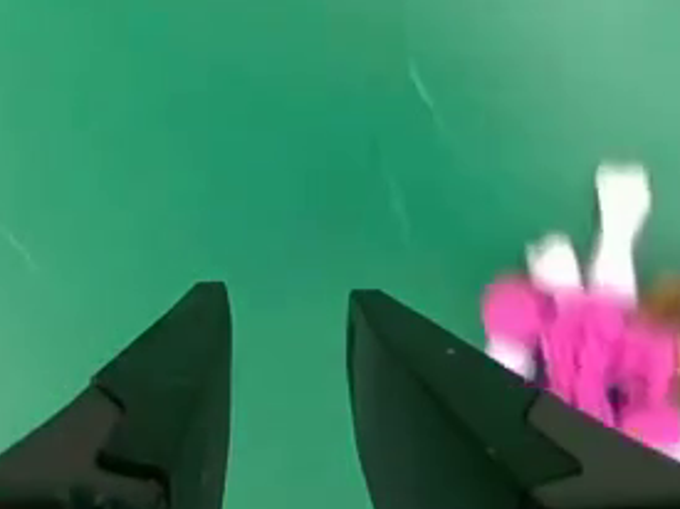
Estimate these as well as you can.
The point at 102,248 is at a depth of 18.8 cm.
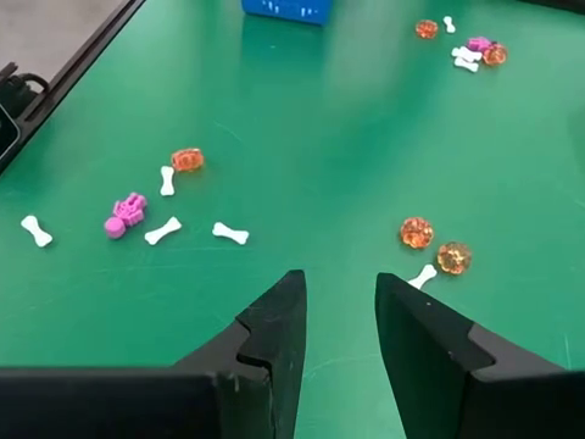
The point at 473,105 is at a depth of 39.0 cm.
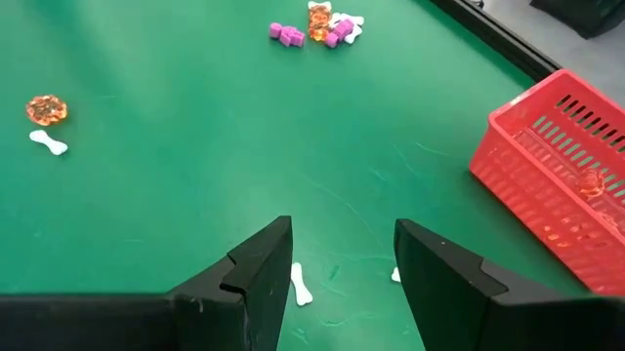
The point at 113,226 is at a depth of 20.0 cm.
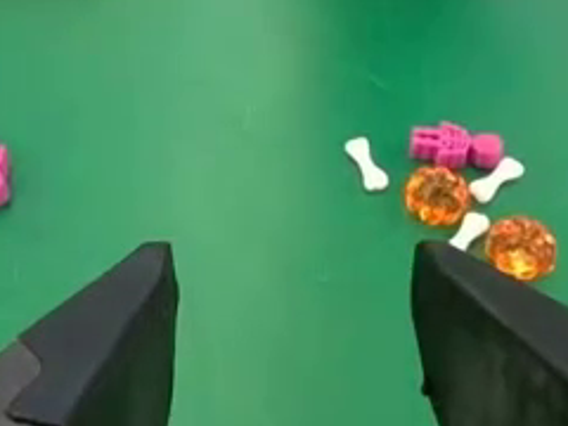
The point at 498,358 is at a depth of 8.2 cm.
